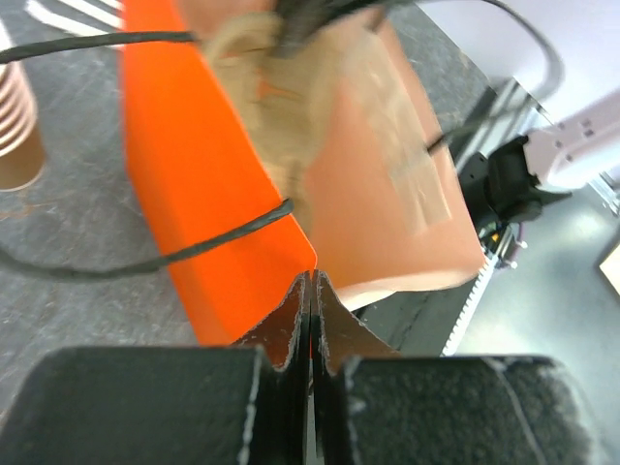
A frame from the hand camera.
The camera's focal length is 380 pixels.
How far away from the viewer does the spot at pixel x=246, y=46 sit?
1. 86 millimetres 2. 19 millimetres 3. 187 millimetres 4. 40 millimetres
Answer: 3
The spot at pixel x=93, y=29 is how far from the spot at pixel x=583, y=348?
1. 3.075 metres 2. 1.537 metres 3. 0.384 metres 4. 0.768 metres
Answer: 4
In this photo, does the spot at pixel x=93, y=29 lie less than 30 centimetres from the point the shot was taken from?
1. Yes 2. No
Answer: 2
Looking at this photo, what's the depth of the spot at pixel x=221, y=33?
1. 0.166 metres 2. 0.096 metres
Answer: 1
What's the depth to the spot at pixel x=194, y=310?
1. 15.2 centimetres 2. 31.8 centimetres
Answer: 2
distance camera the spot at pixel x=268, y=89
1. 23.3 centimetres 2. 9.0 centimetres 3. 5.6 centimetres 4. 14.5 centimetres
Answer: 1
